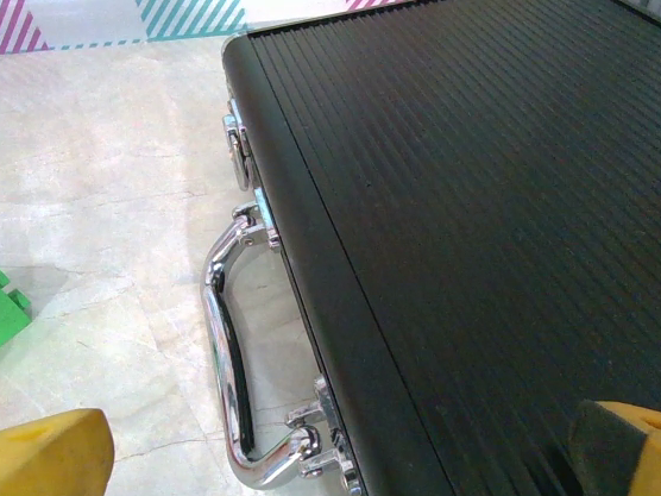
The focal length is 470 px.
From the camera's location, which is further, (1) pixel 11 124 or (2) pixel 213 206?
(1) pixel 11 124

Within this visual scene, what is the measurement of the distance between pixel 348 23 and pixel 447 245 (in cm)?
14.9

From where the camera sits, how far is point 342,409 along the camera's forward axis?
0.376ft

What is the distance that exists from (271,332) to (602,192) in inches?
5.13

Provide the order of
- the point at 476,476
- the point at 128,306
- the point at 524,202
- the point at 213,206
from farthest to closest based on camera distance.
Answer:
the point at 213,206 > the point at 128,306 > the point at 524,202 > the point at 476,476

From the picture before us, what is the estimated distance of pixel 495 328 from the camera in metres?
0.114

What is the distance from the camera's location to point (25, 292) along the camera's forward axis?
0.712ft

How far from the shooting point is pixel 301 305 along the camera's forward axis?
0.472 feet

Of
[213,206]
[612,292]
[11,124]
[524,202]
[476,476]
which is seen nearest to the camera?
[476,476]

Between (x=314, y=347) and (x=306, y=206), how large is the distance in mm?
44

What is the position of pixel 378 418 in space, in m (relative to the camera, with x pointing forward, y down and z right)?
(0.105, 0.038, 0.011)

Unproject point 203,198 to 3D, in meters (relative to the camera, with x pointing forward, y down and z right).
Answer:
(0.252, -0.027, -0.068)

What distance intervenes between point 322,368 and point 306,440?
0.075 feet

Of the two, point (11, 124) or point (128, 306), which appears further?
point (11, 124)

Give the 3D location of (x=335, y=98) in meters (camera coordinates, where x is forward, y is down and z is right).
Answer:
(0.185, -0.059, 0.002)

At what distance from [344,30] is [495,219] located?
5.37 inches

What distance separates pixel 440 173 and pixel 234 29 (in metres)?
0.331

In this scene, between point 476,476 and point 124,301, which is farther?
point 124,301

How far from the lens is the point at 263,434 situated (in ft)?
0.540

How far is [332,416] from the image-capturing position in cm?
13.2

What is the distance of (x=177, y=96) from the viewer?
32.5cm

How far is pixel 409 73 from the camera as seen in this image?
195 millimetres

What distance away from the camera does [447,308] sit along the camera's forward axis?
0.390 ft
